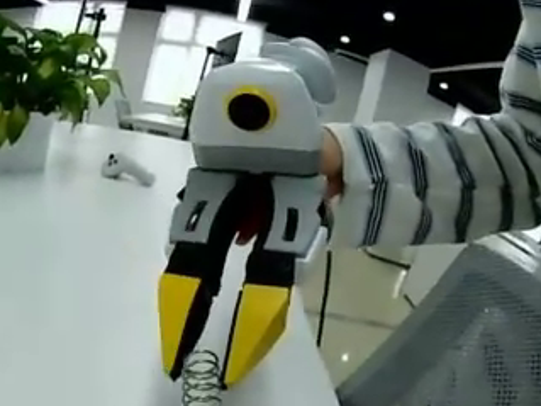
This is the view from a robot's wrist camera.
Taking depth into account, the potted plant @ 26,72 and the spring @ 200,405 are 25.6 in apart.
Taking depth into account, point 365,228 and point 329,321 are 78.3 in apart.
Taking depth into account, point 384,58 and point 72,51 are 186.4 in apart.
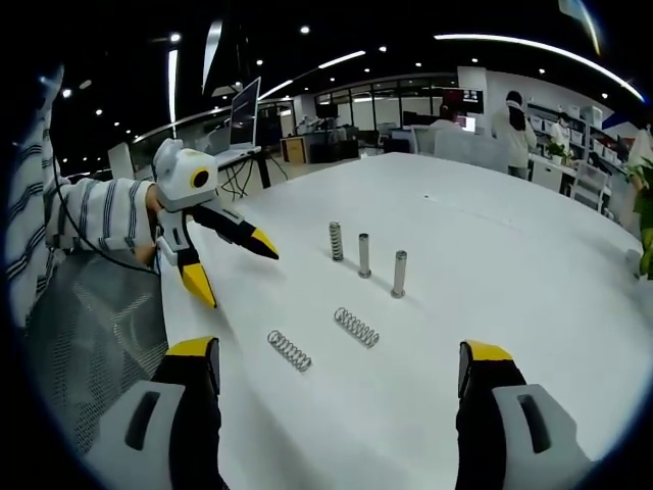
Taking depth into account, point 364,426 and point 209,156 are 12.4 in apart.
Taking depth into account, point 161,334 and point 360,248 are 12.4 in apart.
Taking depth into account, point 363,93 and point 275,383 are 239.3 in apart.
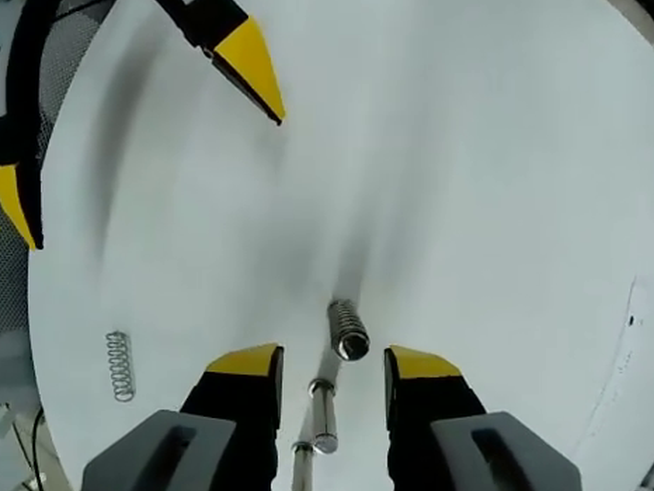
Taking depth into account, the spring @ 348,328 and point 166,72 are 8.0 in apart.
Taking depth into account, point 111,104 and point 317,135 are 6.4 in apart.
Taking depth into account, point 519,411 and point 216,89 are 13.1 in apart.
